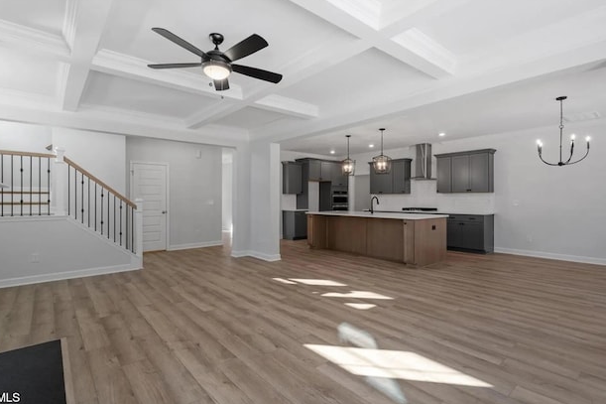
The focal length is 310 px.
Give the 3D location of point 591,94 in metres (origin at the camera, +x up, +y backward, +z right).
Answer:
(1.57, -4.53, 4.24)

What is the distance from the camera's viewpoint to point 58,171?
494cm

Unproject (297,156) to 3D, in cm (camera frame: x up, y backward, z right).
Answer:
(150, -1018, -19)

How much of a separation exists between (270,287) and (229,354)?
6.44 ft

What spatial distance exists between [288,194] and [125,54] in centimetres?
666

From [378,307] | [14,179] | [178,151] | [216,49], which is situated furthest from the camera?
[178,151]

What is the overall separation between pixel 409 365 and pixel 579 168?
633 cm

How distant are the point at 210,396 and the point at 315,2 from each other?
9.20 ft

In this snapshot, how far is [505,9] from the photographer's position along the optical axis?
2630 mm

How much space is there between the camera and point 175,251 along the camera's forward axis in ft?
25.1

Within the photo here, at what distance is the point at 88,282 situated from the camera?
187 inches

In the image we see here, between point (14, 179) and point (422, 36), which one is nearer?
point (422, 36)

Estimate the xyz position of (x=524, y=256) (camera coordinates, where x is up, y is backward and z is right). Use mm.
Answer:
(-1184, -6663, 4799)

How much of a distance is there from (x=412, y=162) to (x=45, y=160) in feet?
28.0

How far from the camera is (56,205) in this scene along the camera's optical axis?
500 centimetres

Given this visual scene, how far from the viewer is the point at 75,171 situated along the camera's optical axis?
5.23m

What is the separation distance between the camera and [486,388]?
6.61 ft

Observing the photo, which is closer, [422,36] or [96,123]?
[422,36]

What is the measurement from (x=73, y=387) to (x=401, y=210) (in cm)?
819

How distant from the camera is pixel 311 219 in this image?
7874 mm

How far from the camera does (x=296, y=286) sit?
448cm

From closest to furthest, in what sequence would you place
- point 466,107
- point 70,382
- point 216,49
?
1. point 70,382
2. point 216,49
3. point 466,107

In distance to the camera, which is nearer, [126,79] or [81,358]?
[81,358]
